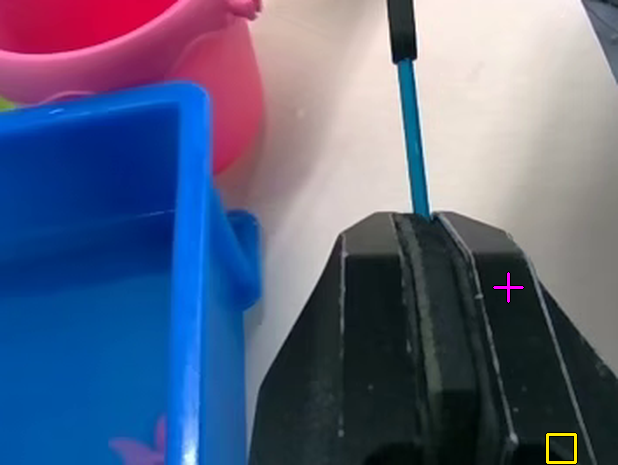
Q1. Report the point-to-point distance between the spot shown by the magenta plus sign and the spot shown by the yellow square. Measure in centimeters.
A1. My estimate is 1.8 cm.

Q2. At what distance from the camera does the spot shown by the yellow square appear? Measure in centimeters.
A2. Looks like 5.4 cm.

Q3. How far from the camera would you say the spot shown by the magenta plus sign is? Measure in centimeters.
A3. I'd say 6.6 cm.

